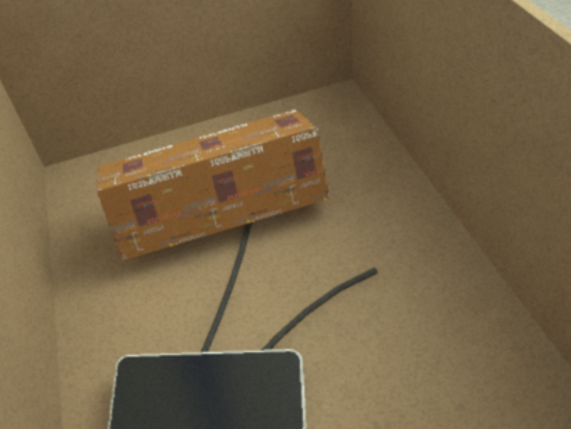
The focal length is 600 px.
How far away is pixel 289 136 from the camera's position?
0.545 meters

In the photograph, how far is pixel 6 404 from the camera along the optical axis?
1.184 ft

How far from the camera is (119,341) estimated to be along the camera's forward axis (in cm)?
51.1

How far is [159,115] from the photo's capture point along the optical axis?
703mm

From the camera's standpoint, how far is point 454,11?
0.485 meters

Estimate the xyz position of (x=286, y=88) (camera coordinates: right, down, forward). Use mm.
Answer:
(1, -149, 736)

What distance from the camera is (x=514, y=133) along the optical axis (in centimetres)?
45.0

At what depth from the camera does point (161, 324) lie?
1.706 ft

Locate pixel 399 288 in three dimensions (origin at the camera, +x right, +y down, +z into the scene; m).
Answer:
(0.098, 0.064, 0.525)

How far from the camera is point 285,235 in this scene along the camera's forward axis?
0.582 metres

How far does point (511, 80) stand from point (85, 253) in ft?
1.338

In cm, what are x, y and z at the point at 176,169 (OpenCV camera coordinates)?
(-9.6, -3.9, 52.9)

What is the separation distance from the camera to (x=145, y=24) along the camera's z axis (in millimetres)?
629
